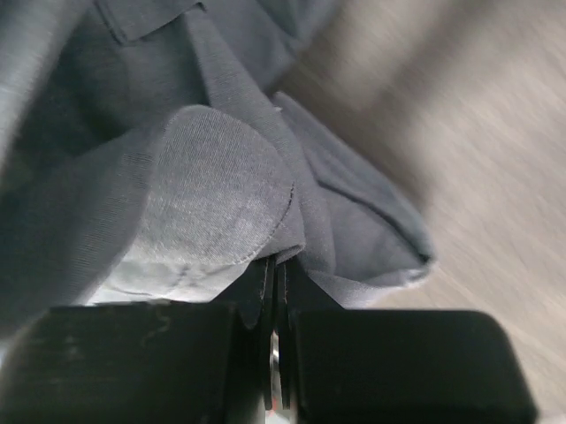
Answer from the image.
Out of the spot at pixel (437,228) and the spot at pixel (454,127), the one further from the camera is the spot at pixel (437,228).
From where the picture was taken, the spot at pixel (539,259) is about 0.195 metres away.
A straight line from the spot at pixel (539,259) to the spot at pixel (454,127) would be 0.096 metres long.
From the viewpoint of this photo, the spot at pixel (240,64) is 0.154 metres away.
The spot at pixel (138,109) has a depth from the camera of 0.164 metres.
